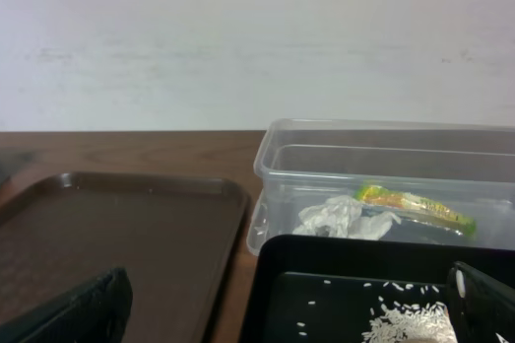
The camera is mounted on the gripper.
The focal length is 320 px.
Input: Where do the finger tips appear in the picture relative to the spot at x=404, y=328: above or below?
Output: above
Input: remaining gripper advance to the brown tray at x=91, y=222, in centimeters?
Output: 24.9 cm
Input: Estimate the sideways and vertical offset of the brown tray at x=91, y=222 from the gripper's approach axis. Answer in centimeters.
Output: left: 23.0 cm, then down: 13.7 cm
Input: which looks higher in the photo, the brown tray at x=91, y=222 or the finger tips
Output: the brown tray at x=91, y=222
